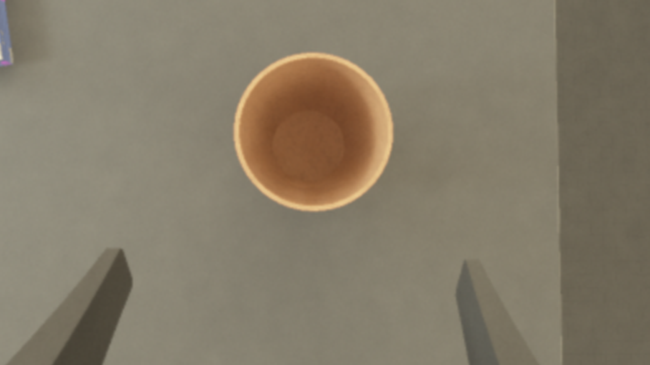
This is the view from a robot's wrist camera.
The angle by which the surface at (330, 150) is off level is 0°.
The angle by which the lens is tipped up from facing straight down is 4°.
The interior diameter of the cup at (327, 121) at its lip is 6 centimetres.
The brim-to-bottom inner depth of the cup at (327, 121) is 8 centimetres.
